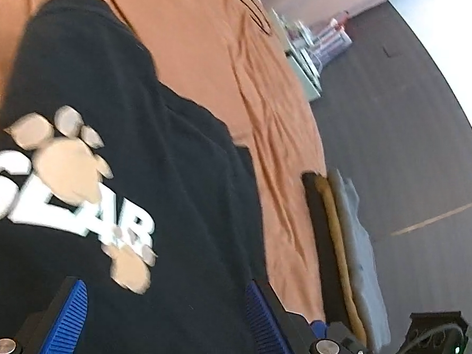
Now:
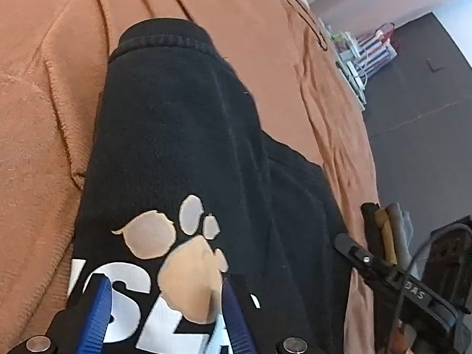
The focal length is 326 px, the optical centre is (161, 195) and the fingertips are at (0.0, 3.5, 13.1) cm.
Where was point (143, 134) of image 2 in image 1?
[35, 69]
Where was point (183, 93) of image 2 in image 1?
[75, 43]
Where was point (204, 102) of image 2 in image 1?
[93, 49]
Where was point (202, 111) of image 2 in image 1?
[91, 55]
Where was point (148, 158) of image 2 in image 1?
[37, 83]
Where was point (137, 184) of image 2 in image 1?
[26, 99]
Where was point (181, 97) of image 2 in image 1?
[73, 46]
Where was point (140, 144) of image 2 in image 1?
[32, 75]
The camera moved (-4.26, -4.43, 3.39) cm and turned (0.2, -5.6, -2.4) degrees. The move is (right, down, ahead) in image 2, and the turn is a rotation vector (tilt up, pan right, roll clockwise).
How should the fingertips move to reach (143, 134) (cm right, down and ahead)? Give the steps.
In image 1: (35, 69)
Lens distortion: too large to triangulate
Depth by eye ≈ 14.3 cm
Right of the camera = (x − centre x) × depth / focal length = (143 − 161) × 14.3 / 326 = -0.8 cm
Down from the camera = (y − centre y) × depth / focal length = (134 − 195) × 14.3 / 326 = -2.7 cm
Offset = (right, down, depth) − fingertips = (-0.8, -2.7, 14.3) − (0.0, 3.5, 13.1) = (-0.8, -6.2, 1.2) cm
Between the fingers? no
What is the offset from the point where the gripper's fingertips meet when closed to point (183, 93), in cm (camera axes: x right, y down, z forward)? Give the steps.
In image 1: (75, 43)
Lens distortion: too large to triangulate
Depth by eye ≈ 16.1 cm
Right of the camera ≈ 1.1 cm
Down from the camera ≈ -5.2 cm
Offset = (right, down, depth) − fingertips = (1.1, -5.2, 16.1) − (0.0, 3.5, 13.1) = (1.1, -8.7, 3.0) cm
Between the fingers? no
